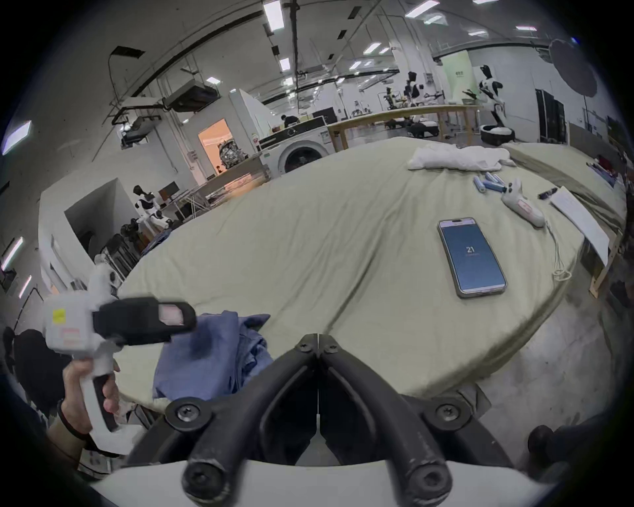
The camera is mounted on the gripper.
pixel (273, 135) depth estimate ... 1.34 metres
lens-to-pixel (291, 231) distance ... 0.45 metres
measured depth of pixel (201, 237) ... 0.70 metres
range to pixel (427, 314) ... 0.19 metres
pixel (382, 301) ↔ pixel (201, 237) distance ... 0.76 metres
